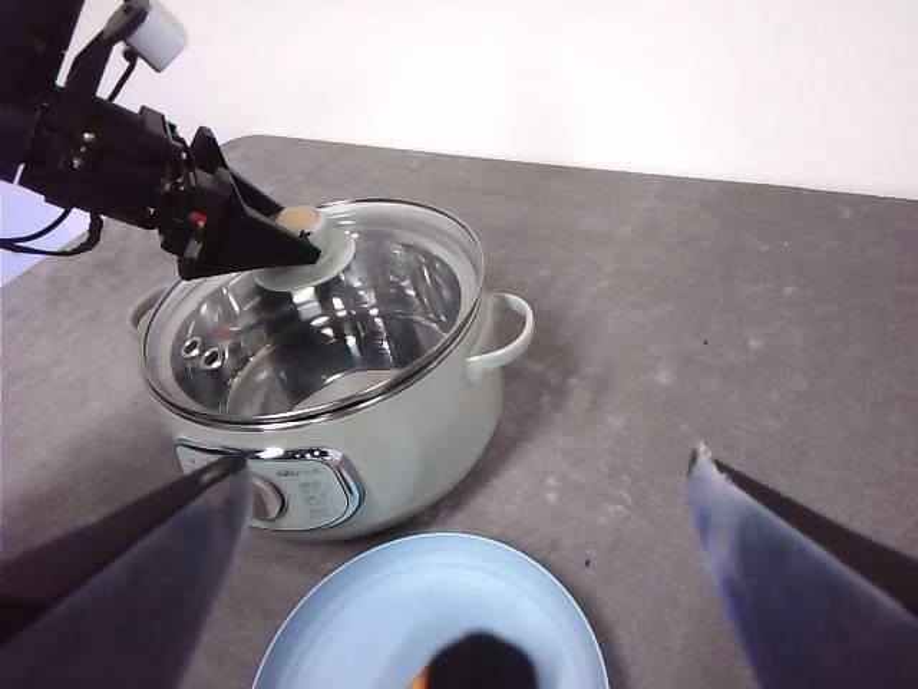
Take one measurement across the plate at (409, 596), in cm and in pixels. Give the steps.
Actual size ≈ 17.4 cm
Edges: (294, 610), (580, 610)
Apparent size = 580 − 294 = 286 px
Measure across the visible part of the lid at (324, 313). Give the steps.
Actual size ≈ 23.1 cm
Edges: (163, 400), (473, 234)
Apparent size = √((473 − 163)² + (400 − 234)²) = 352 px
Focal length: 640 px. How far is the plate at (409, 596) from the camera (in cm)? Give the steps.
Distance = focal length × actual size ÷ apparent size = 640 × 17.4 ÷ 286 = 38.9 cm
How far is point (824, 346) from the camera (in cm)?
54.1
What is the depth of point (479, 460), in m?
0.497
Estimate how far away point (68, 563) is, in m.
0.083
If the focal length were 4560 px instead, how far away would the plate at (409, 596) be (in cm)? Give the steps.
Distance = focal length × actual size ÷ apparent size = 4560 × 17.4 ÷ 286 = 277.4 cm
